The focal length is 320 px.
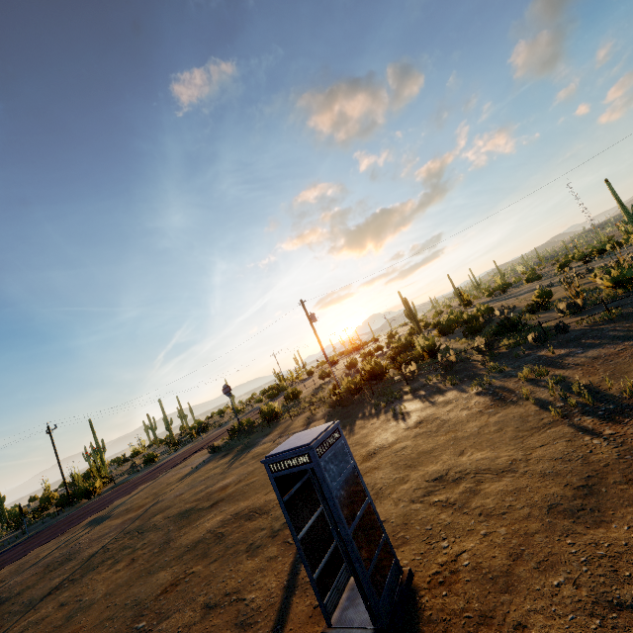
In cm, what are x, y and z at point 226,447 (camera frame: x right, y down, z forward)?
(-722, 1046, 2525)

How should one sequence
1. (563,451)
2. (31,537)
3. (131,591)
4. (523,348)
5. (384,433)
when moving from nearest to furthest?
1. (563,451)
2. (131,591)
3. (384,433)
4. (523,348)
5. (31,537)

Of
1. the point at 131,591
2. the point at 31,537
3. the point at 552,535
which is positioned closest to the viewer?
the point at 552,535

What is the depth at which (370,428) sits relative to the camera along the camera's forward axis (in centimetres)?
1419

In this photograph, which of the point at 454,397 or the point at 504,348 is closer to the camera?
the point at 454,397

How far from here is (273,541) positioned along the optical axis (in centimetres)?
815

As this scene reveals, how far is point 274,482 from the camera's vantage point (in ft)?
16.2

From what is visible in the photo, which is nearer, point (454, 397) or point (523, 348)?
point (454, 397)

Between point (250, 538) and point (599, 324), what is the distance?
56.0 feet

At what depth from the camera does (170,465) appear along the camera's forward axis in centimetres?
2853

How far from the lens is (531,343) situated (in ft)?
52.1

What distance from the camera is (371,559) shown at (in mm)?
4598

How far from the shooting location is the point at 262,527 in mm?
9125

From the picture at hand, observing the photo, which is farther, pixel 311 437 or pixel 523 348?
pixel 523 348

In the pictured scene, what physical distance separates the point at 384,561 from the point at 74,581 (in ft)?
43.2

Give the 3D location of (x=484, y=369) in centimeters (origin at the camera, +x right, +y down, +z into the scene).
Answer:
(830, 262, 1566)

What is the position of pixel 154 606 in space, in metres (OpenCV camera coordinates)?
(-3.87, 6.94, 7.57)

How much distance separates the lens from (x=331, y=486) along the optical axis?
4.59 m

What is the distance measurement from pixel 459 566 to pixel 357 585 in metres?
1.75

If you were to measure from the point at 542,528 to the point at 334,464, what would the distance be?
11.1 ft

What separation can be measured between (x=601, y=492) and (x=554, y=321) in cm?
1749

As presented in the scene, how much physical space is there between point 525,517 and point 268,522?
6867mm

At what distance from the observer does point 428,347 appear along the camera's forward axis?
24.7 meters
